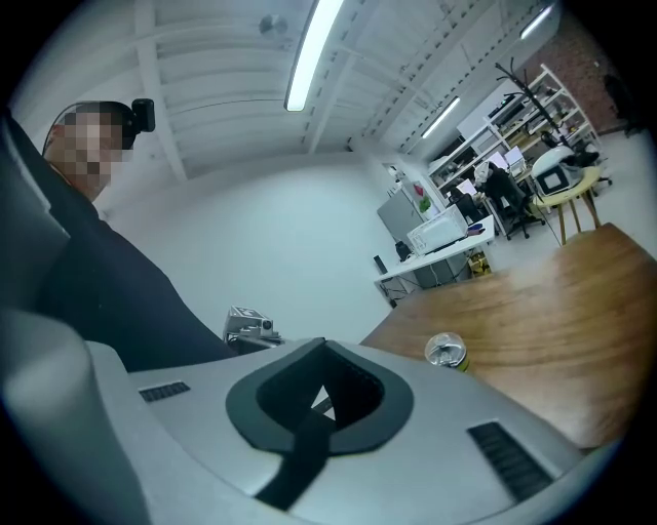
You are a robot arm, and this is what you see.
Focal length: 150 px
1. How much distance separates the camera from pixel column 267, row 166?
around 1.72 meters
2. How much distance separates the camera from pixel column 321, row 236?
around 1.67 meters
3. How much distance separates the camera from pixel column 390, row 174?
around 2.24 meters
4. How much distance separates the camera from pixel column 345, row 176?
around 2.09 meters
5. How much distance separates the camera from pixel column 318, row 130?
around 1.68 meters
